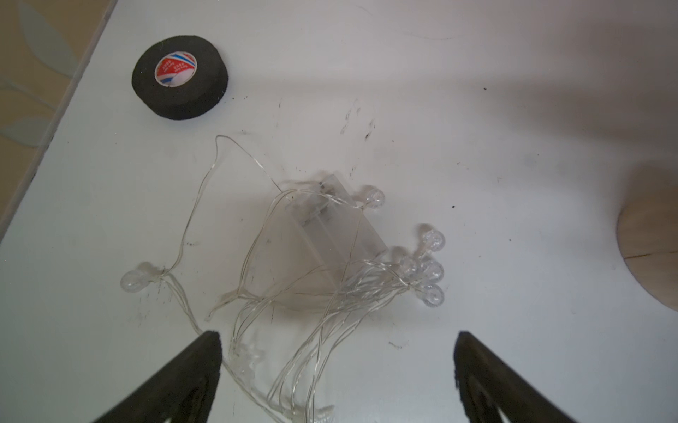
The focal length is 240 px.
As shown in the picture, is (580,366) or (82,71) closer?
(580,366)

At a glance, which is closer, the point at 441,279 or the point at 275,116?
the point at 441,279

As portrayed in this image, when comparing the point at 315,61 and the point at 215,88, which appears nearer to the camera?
the point at 215,88

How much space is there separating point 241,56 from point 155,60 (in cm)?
8.3

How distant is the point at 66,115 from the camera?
0.246 metres

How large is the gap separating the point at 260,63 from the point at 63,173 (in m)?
0.217

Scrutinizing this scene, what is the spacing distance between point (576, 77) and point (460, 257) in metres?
0.237

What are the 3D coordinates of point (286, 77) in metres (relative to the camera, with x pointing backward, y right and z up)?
(-0.256, -0.056, 0.136)

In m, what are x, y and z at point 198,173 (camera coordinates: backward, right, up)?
(-0.223, -0.132, 0.033)

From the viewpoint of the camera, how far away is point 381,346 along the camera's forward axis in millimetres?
177

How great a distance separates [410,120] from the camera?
0.238 m

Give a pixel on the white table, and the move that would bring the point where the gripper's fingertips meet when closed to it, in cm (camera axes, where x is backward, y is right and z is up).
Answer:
(477, 110), offset (-14.6, 14.2, 14.7)

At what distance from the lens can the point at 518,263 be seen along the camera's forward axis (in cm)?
19.4

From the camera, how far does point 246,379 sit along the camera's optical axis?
172 mm

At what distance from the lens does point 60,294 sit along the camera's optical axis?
193mm

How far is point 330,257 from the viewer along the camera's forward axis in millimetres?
198

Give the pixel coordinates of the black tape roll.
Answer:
[179,76]

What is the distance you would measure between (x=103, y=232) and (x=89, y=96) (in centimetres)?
15.4

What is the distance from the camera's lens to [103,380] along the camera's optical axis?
0.570ft
